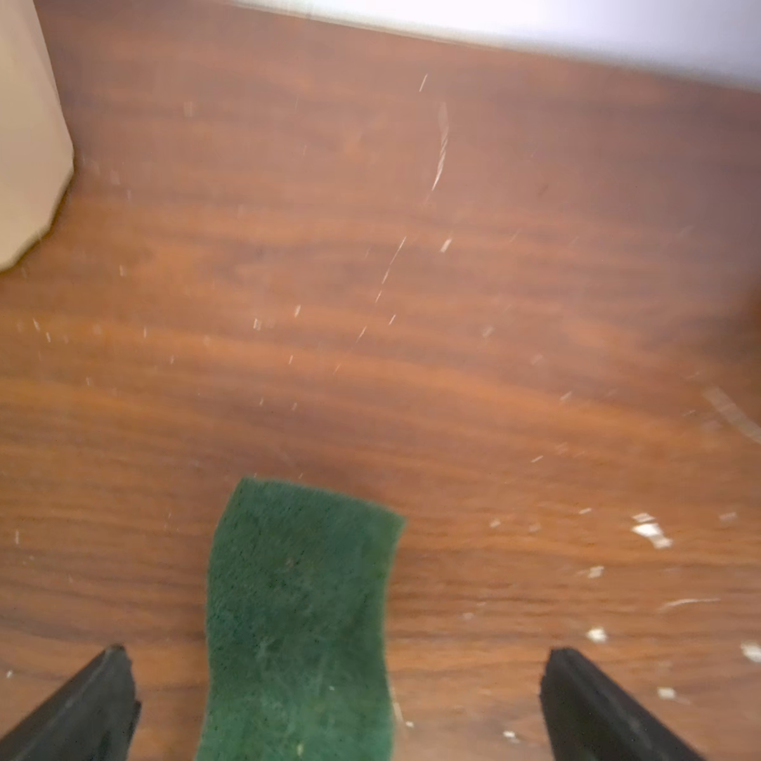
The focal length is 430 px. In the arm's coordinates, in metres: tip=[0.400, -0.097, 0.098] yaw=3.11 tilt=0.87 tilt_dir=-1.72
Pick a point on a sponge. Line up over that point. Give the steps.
Sponge: pixel (299, 619)
Where the gripper would land: (311, 635)
Offset right in the image: about -0.004 m
Offset up in the image: about 0.005 m
Image right, in the arm's axes = (cos(yaw), sin(yaw)) = (cos(3.11), sin(3.11)) = (-1.000, 0.032)
Image up, in the arm's axes = (-sin(yaw), cos(yaw)) = (-0.032, -1.000)
Move = offset right * image right + offset up * image up = -0.004 * (-1.000, 0.032) + 0.005 * (-0.032, -1.000) = (0.004, -0.005) m
Target = tip + move = (0.400, -0.097) + (0.004, -0.005) = (0.404, -0.102) m
Distance to move = sqrt(0.004^2 + (-0.005)^2) = 0.006 m
Lined up to begin with (within 0.02 m)? 0.006 < 0.02, so yes
